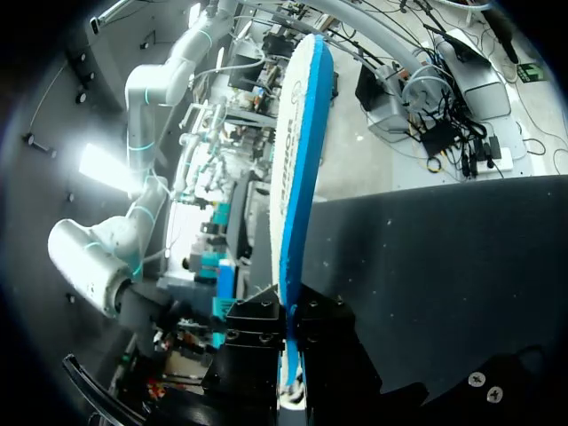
Operator: If I drew a straight line from pixel (353, 76) to pixel (287, 263), how long would it be (m)?
Robot: 2.14
Operator: Find the depth of pixel (367, 138). Give it in m.
Robot: 1.22
Operator: Pixel (353, 76) and pixel (256, 110): how much farther off is the second one (m)?
Robot: 0.56
Operator: Please tell me the depth of pixel (334, 273) as seen from the camera. Give it in m.
Robot: 0.29
Operator: If you measured straight from pixel (358, 160) to pixel (256, 110) with a ruler, what would you get (m)?
Robot: 1.47
